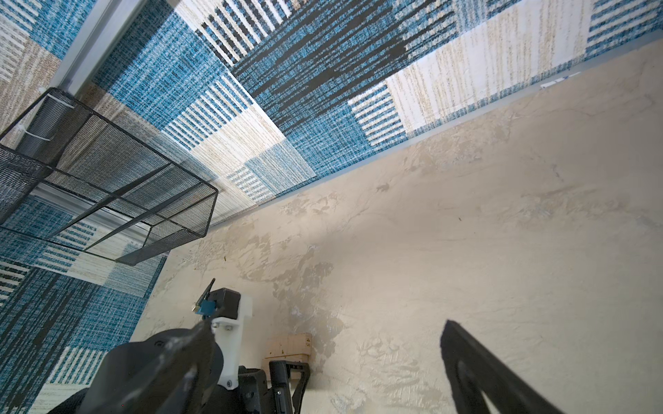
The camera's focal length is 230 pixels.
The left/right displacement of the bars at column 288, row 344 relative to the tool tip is 53 mm left.
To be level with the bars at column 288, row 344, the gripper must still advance 152 mm.
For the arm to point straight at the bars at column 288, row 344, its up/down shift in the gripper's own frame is 230 mm down.
